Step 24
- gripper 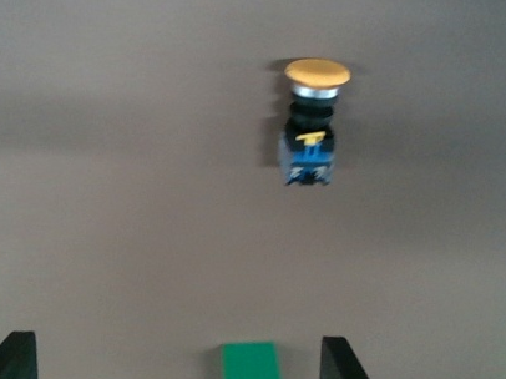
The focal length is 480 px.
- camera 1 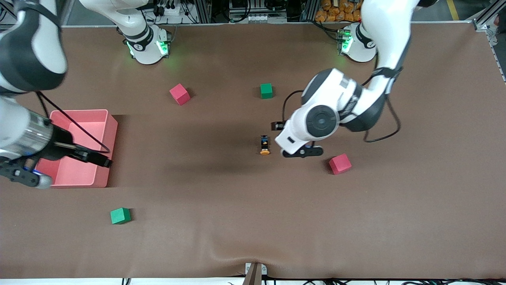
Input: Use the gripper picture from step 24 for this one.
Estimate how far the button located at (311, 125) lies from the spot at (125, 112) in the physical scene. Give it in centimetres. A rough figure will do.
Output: 13 centimeters
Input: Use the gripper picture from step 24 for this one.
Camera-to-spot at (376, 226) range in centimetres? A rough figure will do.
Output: 40 centimeters
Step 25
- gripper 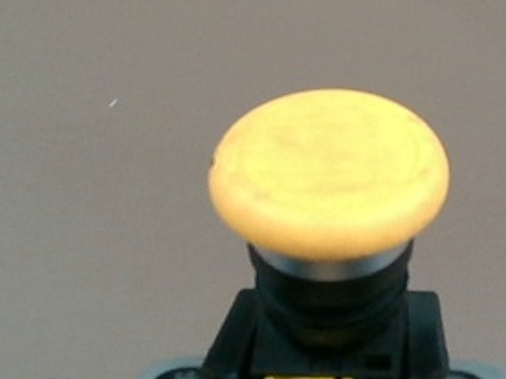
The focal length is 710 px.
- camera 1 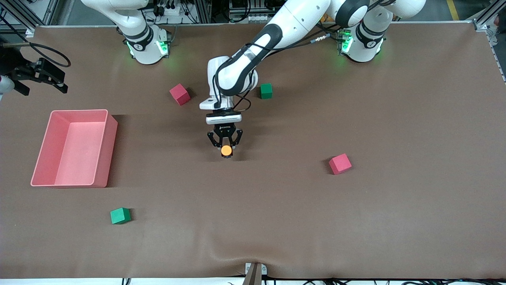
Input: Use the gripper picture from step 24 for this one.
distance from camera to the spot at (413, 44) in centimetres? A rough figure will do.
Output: 32 centimeters
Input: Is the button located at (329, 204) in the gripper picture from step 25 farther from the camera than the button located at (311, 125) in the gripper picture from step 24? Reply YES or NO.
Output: NO
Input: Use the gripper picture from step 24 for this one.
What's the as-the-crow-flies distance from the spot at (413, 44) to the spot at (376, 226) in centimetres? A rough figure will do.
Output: 15 centimeters
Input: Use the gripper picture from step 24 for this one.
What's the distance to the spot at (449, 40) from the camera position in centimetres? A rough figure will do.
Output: 32 centimeters
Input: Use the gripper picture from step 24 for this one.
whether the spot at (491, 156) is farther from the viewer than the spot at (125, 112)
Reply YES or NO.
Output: YES
